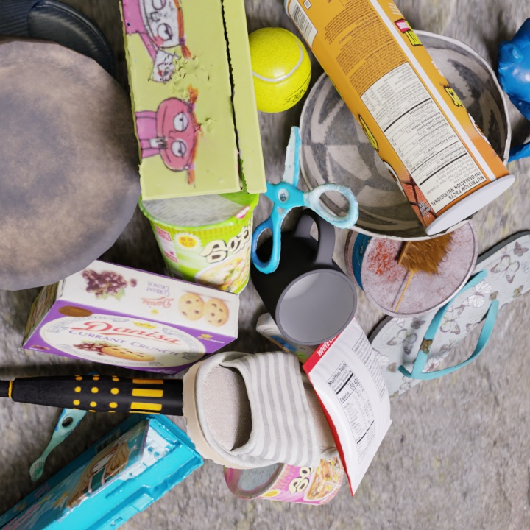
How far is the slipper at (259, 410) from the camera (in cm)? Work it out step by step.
Edges: (183, 413), (323, 413)
True size parallel to the image plane ≈ 13.4 cm
Size in the image = 323 - 183 = 140 px
Focal length ≈ 680 px
Distance from the camera = focal length × true size / size in the image = 680 × 13.4 / 140 = 65.1 cm
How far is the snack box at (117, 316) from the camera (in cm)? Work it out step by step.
Edges: (34, 299), (236, 339)
True size parallel to the image plane ≈ 17.5 cm
Size in the image = √((236 - 34)² + (339 - 299)²) = 206 px
Distance from the camera = focal length × true size / size in the image = 680 × 17.5 / 206 = 57.8 cm
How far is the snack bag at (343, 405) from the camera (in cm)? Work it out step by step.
Edges: (356, 319), (351, 494)
True size parallel to the image plane ≈ 17.7 cm
Size in the image = √((356 - 351)² + (494 - 319)²) = 175 px
Distance from the camera = focal length × true size / size in the image = 680 × 17.7 / 175 = 68.8 cm
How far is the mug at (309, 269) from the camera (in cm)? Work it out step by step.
Edges: (282, 234), (338, 334)
True size parallel to the image plane ≈ 10.8 cm
Size in the image = √((338 - 282)² + (334 - 234)²) = 115 px
Distance from the camera = focal length × true size / size in the image = 680 × 10.8 / 115 = 63.9 cm
